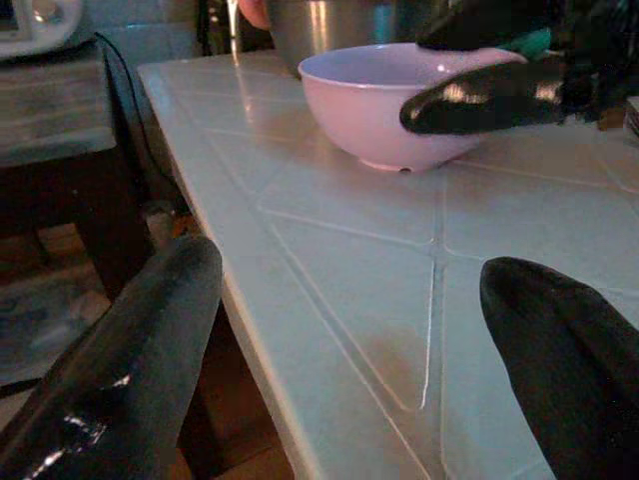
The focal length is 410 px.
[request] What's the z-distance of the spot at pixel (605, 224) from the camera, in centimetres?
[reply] Maybe 20.7cm.
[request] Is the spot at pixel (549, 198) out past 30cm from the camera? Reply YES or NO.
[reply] NO.
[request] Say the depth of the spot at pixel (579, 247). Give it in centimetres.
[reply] Somewhere near 19.0cm.
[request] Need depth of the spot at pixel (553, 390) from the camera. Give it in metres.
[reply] Its depth is about 0.071m.
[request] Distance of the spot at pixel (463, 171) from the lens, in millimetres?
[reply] Depth: 259mm.
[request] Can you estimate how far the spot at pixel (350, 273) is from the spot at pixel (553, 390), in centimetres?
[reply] Estimated: 11.2cm.
